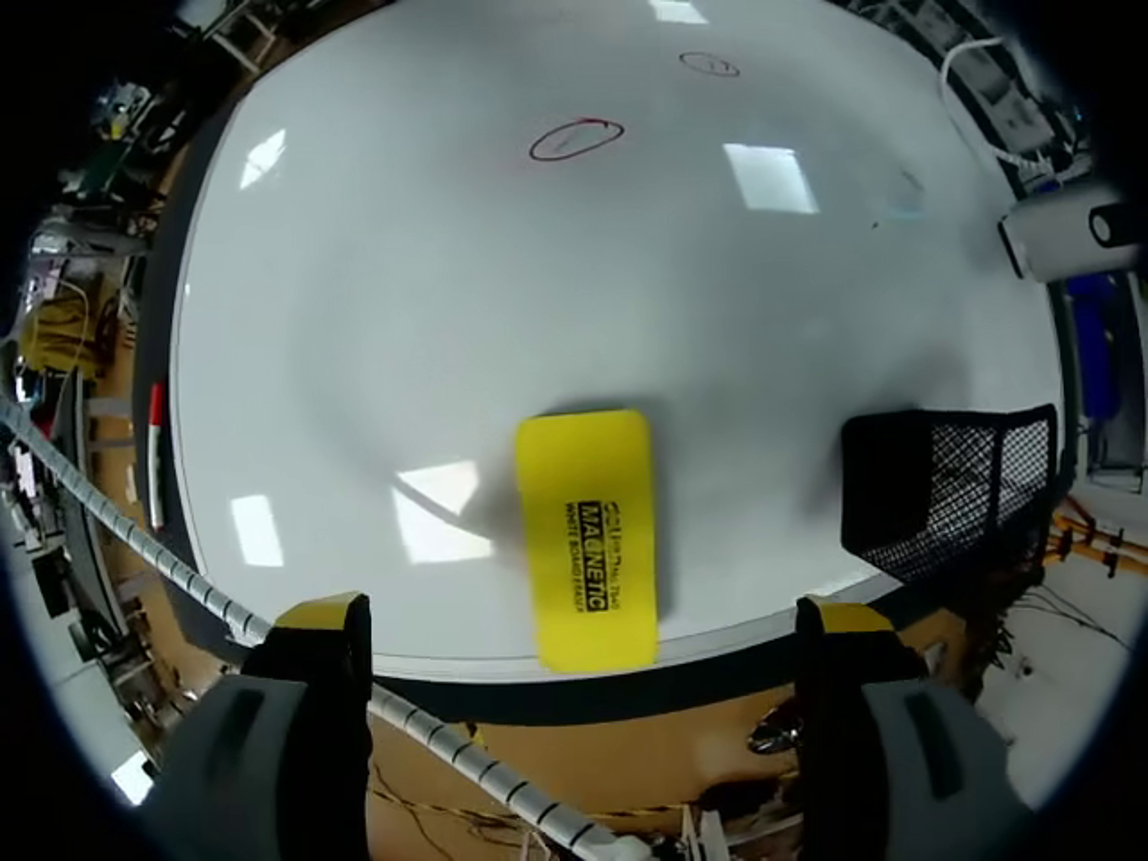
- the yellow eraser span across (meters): 0.048
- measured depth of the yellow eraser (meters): 0.135
